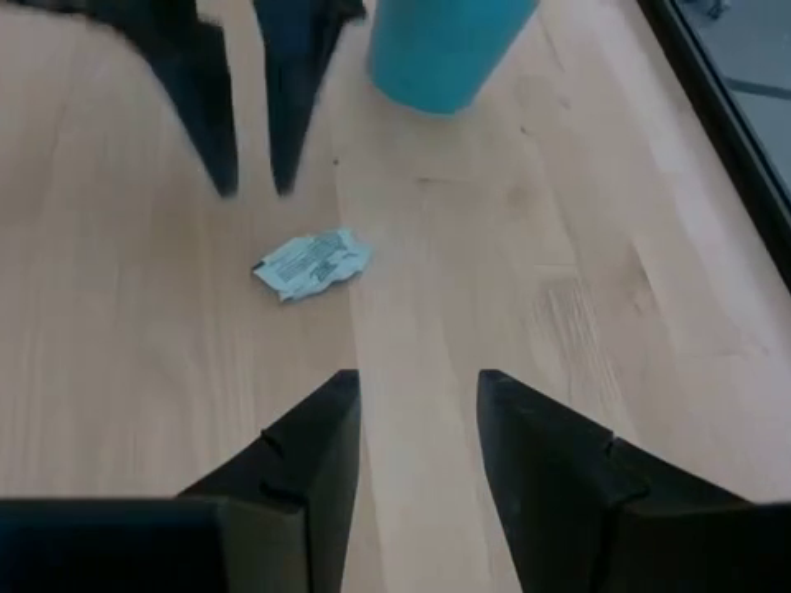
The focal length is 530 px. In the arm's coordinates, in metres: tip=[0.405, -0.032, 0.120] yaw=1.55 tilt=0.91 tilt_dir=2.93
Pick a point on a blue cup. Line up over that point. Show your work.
Blue cup: at (440, 40)
Spot straight below the gripper: (318, 498)
Offset right in the picture ≈ 0.045 m
Offset up in the picture ≈ 0.224 m
Picture right, in the arm's axes = (cos(yaw), sin(yaw)) = (cos(1.55), sin(1.55)) = (0.021, 1.000)
Picture up, in the arm's axes = (-sin(yaw), cos(yaw)) = (-1.000, 0.021)
Move = offset right × picture right + offset up × picture up = 0.045 × (0.021, 1.000) + 0.224 × (-1.000, 0.021) = (-0.223, 0.050) m
Target = tip + move = (0.405, -0.032) + (-0.223, 0.050) = (0.182, 0.018) m
Distance to move = √((-0.223)² + 0.050²) = 0.229 m
Already lined up (within 0.02 m)? 0.229 ≥ 0.02, so no
